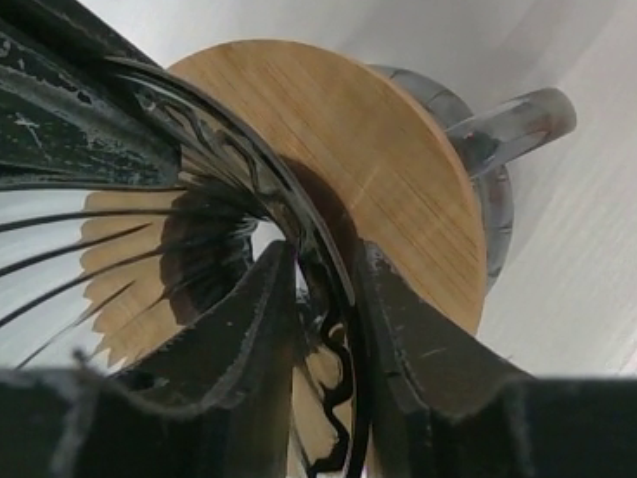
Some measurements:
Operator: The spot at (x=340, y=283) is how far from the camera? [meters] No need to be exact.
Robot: 0.13
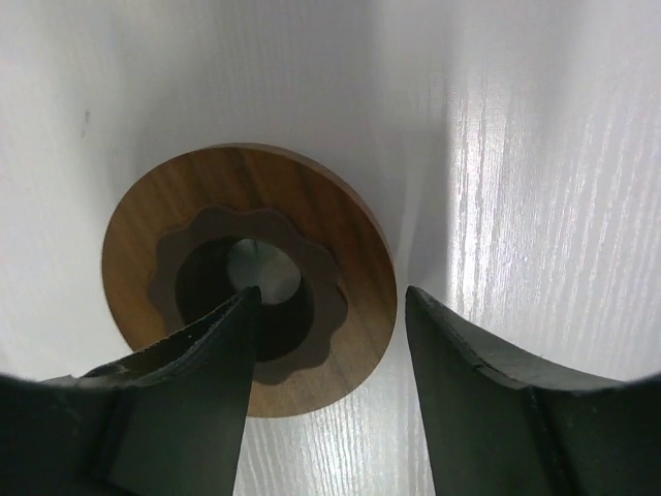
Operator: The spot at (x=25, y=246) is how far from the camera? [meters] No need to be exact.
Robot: 0.16
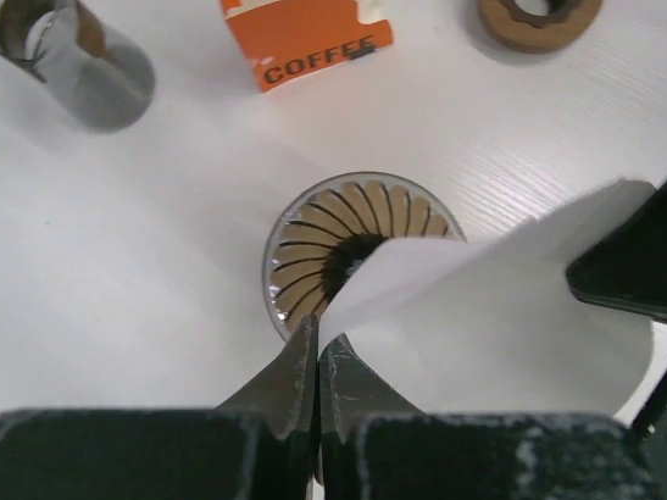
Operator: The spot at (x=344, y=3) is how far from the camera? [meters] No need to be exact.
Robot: 0.34
